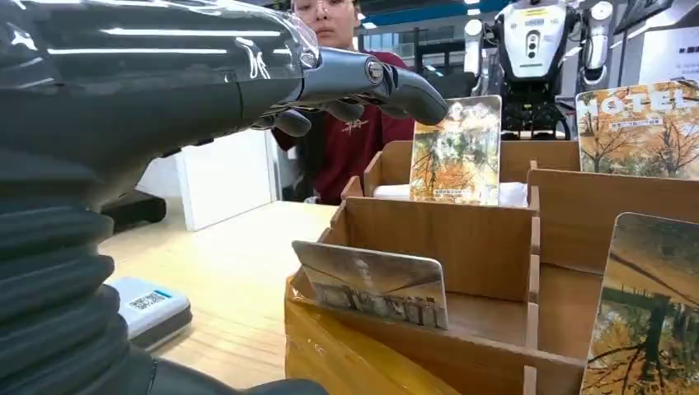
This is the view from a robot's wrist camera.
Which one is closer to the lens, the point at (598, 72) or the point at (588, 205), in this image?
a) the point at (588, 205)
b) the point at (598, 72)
a
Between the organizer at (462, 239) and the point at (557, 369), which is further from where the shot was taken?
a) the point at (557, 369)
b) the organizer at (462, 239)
b
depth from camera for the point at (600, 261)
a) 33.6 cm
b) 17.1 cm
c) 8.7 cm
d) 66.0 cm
b
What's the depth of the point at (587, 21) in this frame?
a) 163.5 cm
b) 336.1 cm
a
